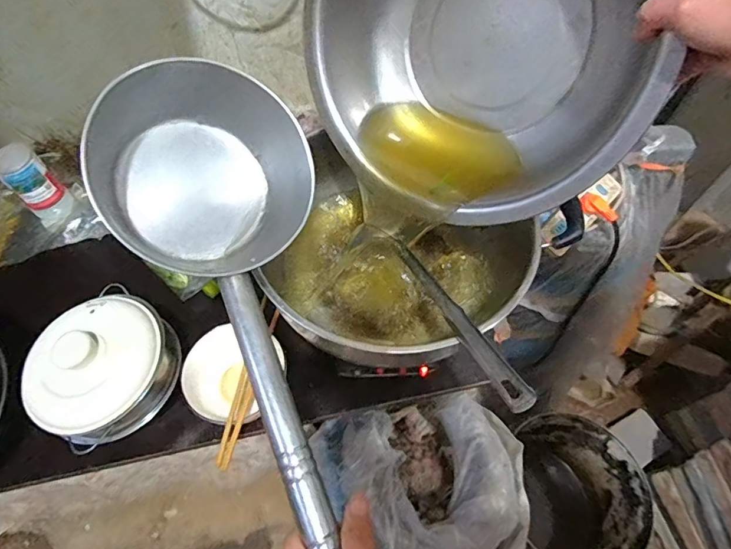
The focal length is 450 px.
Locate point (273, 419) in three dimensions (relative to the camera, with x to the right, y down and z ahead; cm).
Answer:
(-6.5, 10.1, 32.5)

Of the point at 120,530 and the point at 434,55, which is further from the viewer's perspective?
the point at 120,530

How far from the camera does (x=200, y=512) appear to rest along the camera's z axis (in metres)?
1.23

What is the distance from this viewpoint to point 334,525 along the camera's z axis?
308 mm

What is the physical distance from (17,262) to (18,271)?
0.053ft

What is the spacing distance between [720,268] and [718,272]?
1.5 centimetres

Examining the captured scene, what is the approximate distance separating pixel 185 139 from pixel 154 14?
457 mm

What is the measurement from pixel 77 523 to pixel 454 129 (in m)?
1.32

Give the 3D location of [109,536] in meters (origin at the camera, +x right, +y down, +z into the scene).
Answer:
(-0.641, 0.654, 1.174)

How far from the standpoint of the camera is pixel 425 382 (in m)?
0.65

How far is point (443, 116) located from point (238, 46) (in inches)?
17.77

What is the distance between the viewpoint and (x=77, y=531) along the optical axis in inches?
46.17

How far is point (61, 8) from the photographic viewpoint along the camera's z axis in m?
0.68

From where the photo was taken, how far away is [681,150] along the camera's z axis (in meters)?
0.80

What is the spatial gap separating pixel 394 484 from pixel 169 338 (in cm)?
36.4

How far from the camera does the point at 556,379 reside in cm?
136.4

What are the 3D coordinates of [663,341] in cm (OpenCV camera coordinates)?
(81.5, 18.1, 126.0)

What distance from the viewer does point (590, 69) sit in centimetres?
45.2

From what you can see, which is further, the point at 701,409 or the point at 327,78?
the point at 701,409

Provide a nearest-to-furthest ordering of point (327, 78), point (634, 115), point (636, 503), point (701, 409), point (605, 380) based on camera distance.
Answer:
point (634, 115)
point (327, 78)
point (636, 503)
point (701, 409)
point (605, 380)

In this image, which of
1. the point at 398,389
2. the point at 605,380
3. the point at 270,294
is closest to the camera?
the point at 270,294

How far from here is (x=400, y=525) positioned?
604mm

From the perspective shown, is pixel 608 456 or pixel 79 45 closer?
pixel 79 45
